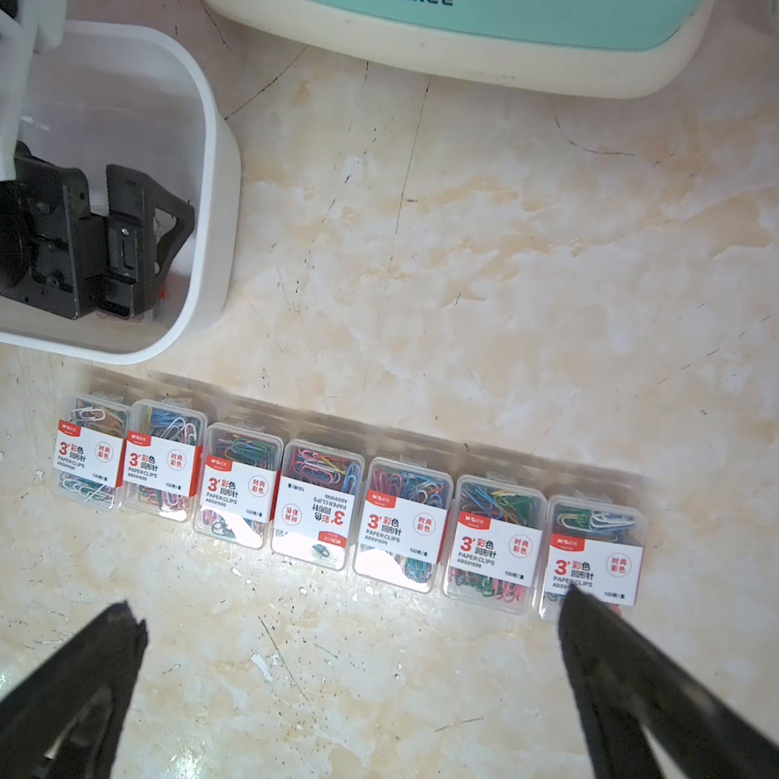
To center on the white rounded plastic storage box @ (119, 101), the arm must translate left.
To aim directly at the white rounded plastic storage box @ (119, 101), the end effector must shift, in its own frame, up.
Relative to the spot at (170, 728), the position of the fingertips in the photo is higher.
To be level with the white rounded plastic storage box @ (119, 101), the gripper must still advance 27.2 centimeters.
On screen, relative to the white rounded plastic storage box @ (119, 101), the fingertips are lower.
